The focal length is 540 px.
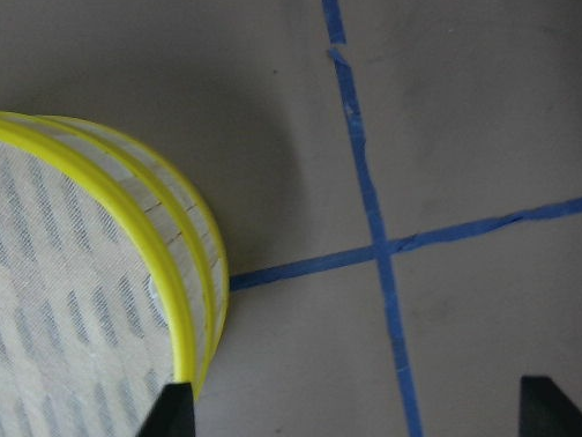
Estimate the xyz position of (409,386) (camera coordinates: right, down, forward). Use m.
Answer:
(0.082, 0.116, 0.372)

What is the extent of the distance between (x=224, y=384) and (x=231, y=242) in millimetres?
99

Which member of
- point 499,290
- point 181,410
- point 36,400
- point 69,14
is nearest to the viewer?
point 181,410

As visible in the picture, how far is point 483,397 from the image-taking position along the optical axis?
1.221 feet

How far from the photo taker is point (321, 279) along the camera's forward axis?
1.177 feet

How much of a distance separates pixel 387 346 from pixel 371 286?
44 mm

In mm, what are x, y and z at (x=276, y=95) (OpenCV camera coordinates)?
(-9, -78, 338)

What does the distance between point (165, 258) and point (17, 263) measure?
0.284 feet

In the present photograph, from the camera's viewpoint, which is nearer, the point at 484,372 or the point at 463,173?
the point at 463,173

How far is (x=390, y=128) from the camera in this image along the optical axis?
0.340 meters

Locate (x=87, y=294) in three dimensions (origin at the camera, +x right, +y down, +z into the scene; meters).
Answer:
(-0.101, 0.038, 0.273)

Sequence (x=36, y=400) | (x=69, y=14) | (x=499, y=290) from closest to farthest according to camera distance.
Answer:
(x=36, y=400)
(x=69, y=14)
(x=499, y=290)

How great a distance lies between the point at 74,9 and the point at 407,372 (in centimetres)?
31.9

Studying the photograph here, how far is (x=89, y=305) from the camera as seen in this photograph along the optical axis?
27.5cm

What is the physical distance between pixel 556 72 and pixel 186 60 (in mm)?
234

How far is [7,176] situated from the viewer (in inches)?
10.11

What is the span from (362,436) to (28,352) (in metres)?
0.224

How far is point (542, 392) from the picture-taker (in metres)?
0.132

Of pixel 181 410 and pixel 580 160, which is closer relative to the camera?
pixel 181 410

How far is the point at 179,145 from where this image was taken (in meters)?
0.345

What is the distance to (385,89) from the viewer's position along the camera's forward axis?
0.335m

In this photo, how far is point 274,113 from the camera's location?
0.340 metres
